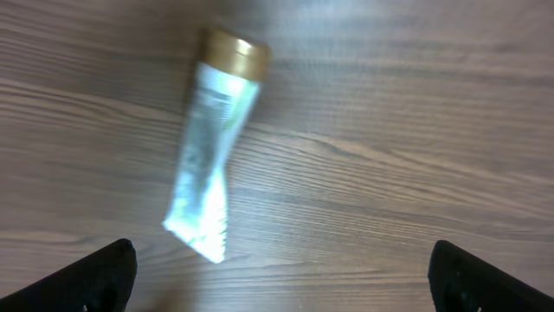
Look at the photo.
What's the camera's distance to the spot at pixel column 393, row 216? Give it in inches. 13.0
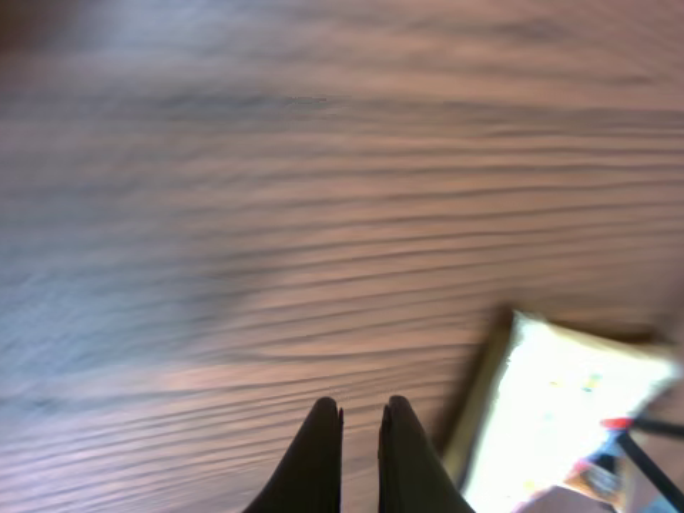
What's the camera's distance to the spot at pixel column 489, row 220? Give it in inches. 7.2
